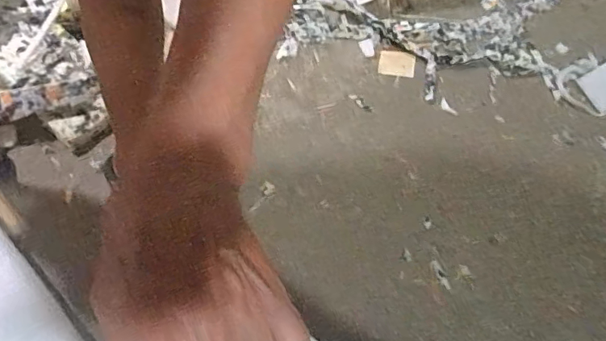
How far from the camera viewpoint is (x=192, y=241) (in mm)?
227

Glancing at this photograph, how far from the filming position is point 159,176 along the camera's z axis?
9.25 inches

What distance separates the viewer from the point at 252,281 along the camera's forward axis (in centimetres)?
23.2

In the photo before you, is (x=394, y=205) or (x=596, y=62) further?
(x=596, y=62)

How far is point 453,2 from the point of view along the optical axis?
1172 mm

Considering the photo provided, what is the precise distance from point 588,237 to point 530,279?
13.1 centimetres

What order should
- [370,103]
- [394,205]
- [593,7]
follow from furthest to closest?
[593,7], [370,103], [394,205]

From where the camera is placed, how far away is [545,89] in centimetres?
101.0

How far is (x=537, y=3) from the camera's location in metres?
1.128

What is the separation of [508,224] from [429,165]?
0.161 meters

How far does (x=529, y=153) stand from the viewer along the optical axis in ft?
3.088

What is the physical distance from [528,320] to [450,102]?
399 millimetres

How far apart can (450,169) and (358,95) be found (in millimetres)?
219

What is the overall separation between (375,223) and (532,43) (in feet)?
1.818

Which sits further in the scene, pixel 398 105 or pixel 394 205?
pixel 398 105

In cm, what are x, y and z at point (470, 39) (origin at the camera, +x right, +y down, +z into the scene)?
(34.7, -27.3, 104.7)

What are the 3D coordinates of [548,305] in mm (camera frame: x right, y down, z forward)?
(379, 206, 815)

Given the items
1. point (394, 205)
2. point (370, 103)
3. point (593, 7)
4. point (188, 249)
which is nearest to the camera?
point (188, 249)

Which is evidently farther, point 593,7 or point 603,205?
point 593,7

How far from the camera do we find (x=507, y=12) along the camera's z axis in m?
1.083

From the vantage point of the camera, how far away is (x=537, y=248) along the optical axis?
85.8 centimetres

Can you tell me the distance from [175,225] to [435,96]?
2.726 feet

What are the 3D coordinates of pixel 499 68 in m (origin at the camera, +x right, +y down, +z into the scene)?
(0.391, -0.203, 1.013)
